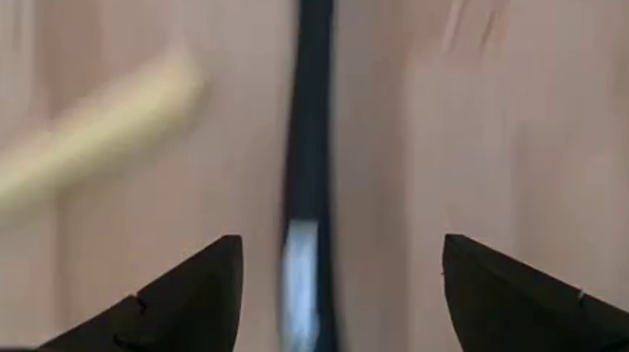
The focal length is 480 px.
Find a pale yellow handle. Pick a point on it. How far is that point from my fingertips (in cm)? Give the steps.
Where the fingertips would meet: pixel (346, 260), depth ≈ 11.0 cm
Pale yellow handle: pixel (143, 107), depth ≈ 17.2 cm
Forward = object depth - fingertip depth = 17.2 - 11.0 = 6.2 cm
Right of the fingertips ≈ -6.8 cm
Down from the fingertips ≈ -4.4 cm
Total distance = √(forward² + right² + down²) = √(6.2² + (-6.8)² + (-4.4)²) = 10.2 cm
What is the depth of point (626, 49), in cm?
20.1
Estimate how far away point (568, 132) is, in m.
0.20
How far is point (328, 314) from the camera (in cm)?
16.5
